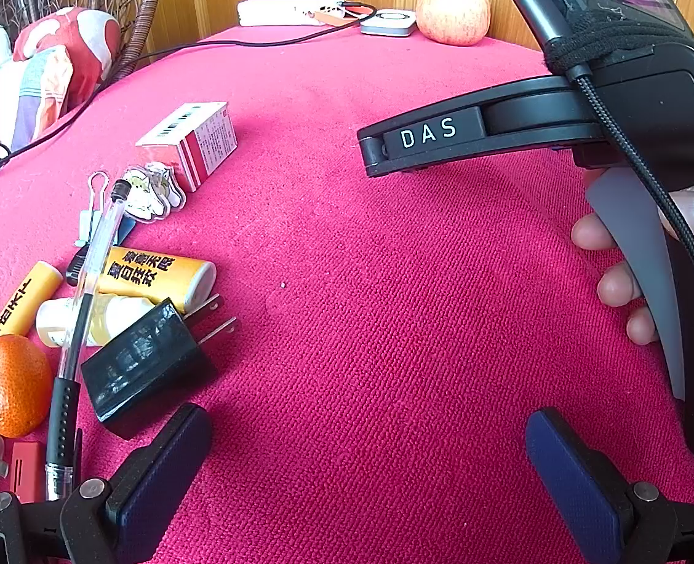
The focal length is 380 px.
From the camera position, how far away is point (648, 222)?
0.305ft

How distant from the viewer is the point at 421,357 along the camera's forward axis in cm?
12.4

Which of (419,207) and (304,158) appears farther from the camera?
(304,158)

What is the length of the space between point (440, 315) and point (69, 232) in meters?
0.210

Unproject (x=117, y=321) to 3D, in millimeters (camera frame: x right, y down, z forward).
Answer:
(-85, 13, 121)

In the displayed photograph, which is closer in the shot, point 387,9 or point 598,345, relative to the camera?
point 598,345

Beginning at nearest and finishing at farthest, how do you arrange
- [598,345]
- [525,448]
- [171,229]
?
[525,448] → [598,345] → [171,229]

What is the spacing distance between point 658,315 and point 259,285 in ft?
0.490

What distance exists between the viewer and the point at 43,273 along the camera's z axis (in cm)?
14.3

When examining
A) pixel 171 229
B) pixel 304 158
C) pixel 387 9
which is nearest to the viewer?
pixel 171 229

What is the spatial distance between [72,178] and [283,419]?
0.246m

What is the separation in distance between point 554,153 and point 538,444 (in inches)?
7.45

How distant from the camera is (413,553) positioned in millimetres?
84

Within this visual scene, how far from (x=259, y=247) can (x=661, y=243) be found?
154mm

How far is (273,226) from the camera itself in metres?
0.168

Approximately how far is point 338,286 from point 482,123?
0.259 feet

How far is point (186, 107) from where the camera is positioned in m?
0.194

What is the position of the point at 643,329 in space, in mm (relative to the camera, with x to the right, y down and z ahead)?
(109, 16, 108)

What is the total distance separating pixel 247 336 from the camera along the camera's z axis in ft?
0.433

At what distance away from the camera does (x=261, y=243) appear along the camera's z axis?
0.529 feet

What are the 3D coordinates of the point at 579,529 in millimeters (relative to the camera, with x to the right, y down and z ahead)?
(54, 57, 62)

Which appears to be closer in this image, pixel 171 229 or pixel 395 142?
pixel 395 142

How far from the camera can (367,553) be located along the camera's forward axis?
0.280 feet
